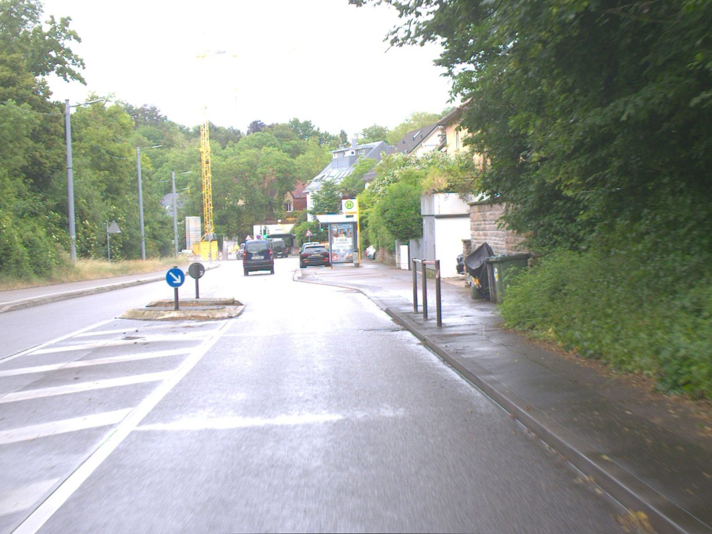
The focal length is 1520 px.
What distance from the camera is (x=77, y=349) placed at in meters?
21.8

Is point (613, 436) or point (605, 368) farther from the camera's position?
point (605, 368)

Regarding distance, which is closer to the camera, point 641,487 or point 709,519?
point 709,519

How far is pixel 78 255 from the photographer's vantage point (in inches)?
2744

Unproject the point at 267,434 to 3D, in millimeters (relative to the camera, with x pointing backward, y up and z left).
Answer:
(-12304, -1345, 711)

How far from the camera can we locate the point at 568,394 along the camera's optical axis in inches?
548

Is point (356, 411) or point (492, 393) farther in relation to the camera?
point (492, 393)

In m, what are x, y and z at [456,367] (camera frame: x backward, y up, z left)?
(-18.41, -1.20, -1.21)

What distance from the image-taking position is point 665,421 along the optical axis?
11.7m

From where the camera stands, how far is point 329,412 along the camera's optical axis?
13.8 metres

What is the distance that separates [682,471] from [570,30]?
6.01 m

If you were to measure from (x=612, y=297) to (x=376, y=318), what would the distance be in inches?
496

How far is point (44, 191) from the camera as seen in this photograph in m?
76.9

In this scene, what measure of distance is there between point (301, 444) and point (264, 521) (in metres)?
3.27

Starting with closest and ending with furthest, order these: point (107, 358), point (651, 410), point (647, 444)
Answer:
point (647, 444) → point (651, 410) → point (107, 358)

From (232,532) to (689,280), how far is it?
914cm

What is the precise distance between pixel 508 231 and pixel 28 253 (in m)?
25.1

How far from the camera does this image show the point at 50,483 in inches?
381

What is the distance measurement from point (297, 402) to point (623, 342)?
11.5ft

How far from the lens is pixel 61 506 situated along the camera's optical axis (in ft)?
29.1

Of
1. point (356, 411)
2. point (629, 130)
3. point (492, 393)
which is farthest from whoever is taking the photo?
point (629, 130)

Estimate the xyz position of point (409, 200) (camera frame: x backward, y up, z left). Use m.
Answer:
(-68.75, 2.98, -2.42)

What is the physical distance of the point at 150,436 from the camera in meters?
12.0
